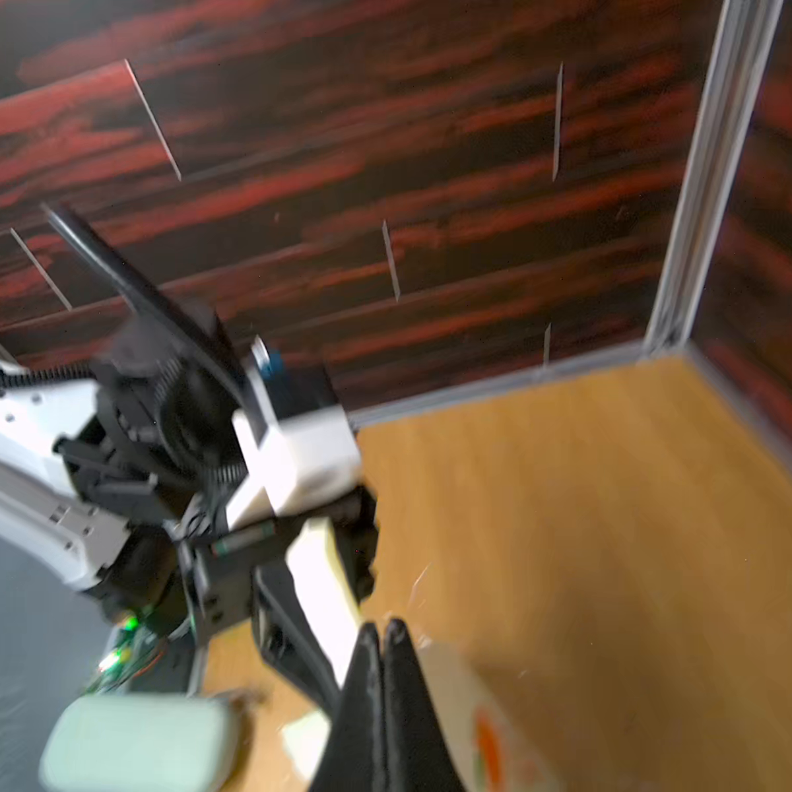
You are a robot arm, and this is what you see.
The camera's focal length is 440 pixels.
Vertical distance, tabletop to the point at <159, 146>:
16in.
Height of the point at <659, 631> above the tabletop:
0in.
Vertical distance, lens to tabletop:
20in.
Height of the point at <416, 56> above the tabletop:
17in.
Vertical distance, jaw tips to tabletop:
16in.
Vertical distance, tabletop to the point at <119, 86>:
19in.
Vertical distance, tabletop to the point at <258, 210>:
13in.
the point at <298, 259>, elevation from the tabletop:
10in.
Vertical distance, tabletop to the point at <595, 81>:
14in.
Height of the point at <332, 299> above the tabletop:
7in.
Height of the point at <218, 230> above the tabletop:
12in.
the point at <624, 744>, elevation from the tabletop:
0in.
